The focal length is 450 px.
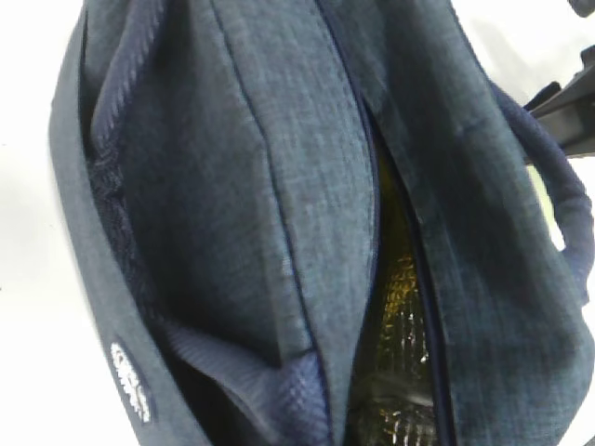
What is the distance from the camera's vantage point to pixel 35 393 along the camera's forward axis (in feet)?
0.845

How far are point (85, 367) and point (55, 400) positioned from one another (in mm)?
23

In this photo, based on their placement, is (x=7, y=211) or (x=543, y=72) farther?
(x=543, y=72)

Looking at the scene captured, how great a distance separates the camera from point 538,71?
15.69 inches

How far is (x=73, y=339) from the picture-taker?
0.264 m

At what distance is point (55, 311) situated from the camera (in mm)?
263

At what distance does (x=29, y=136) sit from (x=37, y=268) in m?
0.077

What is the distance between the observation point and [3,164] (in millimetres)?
266

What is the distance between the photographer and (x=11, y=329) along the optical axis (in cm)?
25.8

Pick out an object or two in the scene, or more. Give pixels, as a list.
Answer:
- lunch bag (279, 213)

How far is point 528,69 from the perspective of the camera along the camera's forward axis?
0.396 m

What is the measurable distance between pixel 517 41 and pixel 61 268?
38.8 cm

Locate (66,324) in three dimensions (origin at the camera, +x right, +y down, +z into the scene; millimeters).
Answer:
(-134, 66, 264)

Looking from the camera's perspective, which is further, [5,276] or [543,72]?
[543,72]

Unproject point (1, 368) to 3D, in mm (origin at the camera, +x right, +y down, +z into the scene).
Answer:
(-166, 88, 255)

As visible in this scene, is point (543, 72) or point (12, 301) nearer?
point (12, 301)

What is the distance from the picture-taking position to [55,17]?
0.279m

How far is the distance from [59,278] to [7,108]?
0.342 feet
